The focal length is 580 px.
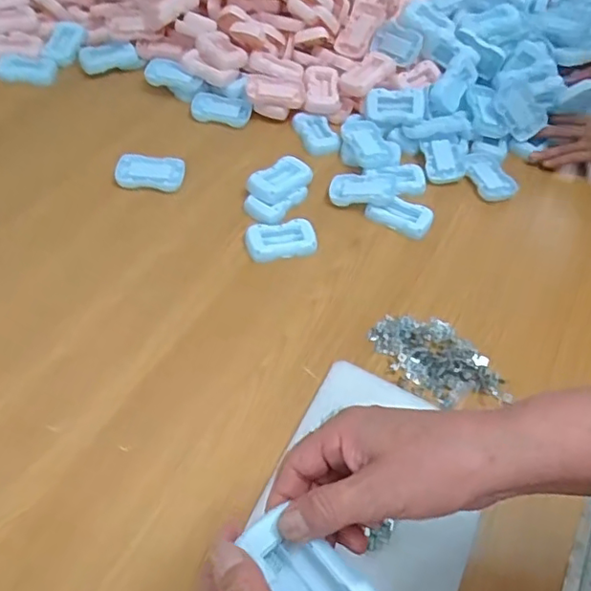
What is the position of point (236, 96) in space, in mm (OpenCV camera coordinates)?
(-92, -313, 911)

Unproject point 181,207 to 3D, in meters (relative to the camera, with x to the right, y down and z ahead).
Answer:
(-0.154, -0.118, 0.783)

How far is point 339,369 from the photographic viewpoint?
2.087ft

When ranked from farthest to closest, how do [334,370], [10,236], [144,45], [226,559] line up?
1. [144,45]
2. [10,236]
3. [334,370]
4. [226,559]

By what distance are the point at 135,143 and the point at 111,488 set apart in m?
0.492

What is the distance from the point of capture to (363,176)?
2.697 feet

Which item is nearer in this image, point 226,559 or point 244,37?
point 226,559

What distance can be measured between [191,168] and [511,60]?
0.530 meters

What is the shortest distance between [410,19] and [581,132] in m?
0.317

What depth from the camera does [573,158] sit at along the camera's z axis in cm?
87.5

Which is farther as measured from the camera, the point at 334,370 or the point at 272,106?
the point at 272,106

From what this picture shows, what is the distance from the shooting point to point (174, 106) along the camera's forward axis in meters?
0.908

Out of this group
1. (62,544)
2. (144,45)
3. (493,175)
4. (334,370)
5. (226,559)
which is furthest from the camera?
(144,45)

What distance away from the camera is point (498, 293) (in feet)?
2.882

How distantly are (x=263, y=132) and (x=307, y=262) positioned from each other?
0.267 metres

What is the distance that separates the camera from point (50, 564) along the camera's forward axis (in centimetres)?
51.2

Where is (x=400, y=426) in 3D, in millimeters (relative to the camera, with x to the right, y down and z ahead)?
(57, 71, 315)

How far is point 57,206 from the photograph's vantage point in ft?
2.462

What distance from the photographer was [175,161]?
0.815m

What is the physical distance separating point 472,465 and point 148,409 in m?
0.381

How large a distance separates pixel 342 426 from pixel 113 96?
0.751 meters

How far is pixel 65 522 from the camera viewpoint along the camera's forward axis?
0.533 metres
